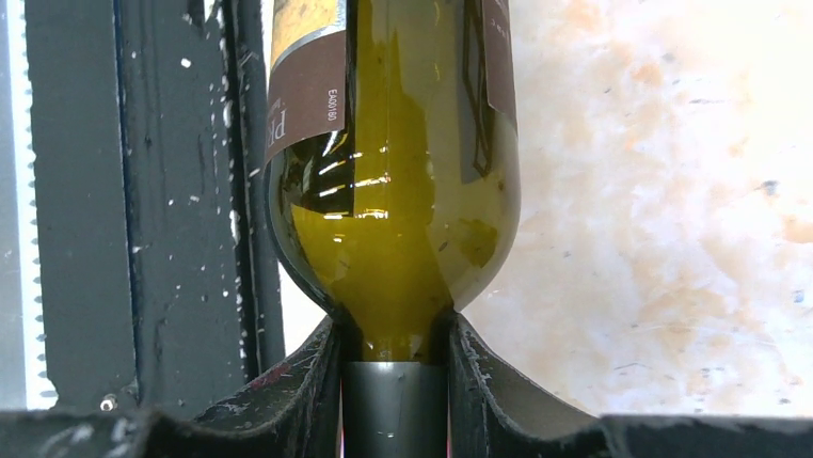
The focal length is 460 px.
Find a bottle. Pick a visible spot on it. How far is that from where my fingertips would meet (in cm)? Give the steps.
Where the fingertips would meet: pixel (399, 323), depth ≈ 14.9 cm
Bottle: pixel (391, 176), depth ≈ 10.5 cm
Forward = object depth - fingertip depth = 10.5 - 14.9 = -4.4 cm
Right of the fingertips ≈ -0.1 cm
Down from the fingertips ≈ -3.9 cm
Straight-line distance = √(forward² + right² + down²) = √((-4.4)² + (-0.1)² + (-3.9)²) = 5.9 cm
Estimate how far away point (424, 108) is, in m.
0.107
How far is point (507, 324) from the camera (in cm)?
24.6
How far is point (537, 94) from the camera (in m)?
0.249
